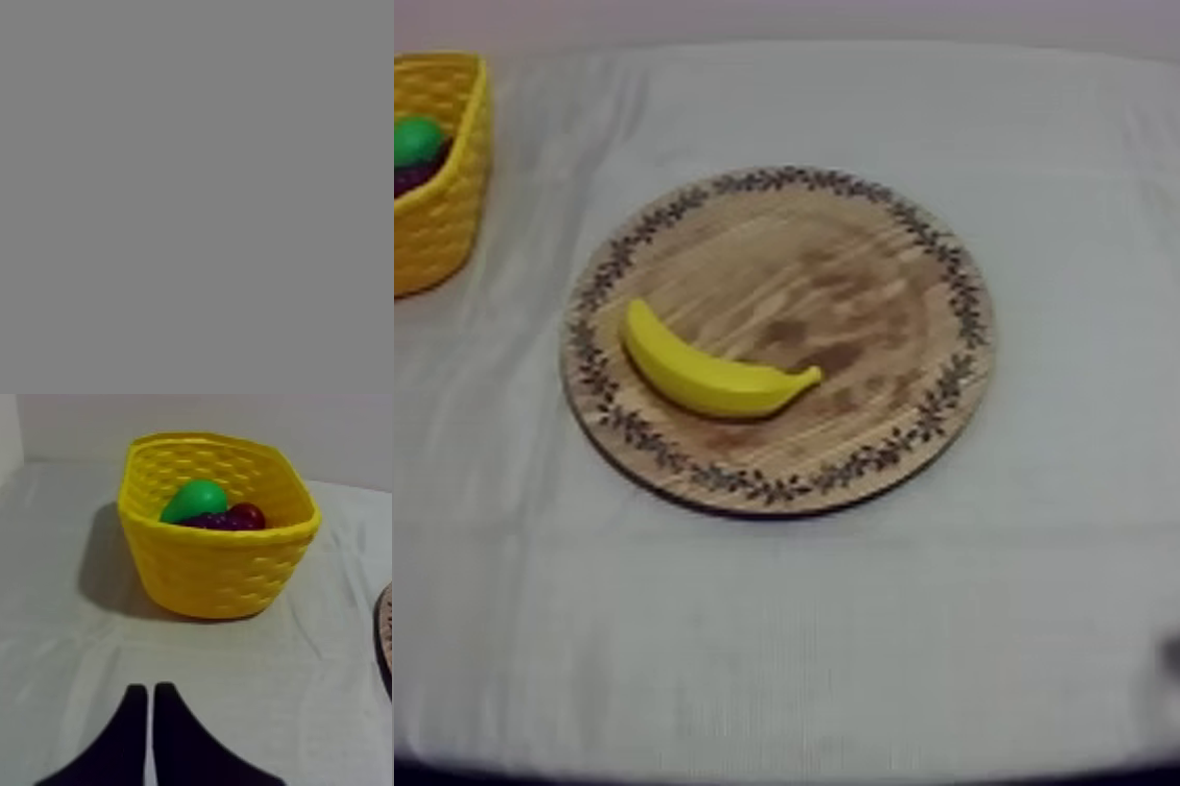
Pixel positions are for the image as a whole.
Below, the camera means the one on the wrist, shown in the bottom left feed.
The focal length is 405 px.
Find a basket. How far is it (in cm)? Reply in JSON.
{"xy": [218, 550], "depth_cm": 31.9}
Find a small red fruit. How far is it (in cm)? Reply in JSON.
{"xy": [248, 516], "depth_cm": 44.8}
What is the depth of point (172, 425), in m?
0.647
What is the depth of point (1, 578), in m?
0.465
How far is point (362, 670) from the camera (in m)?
0.334
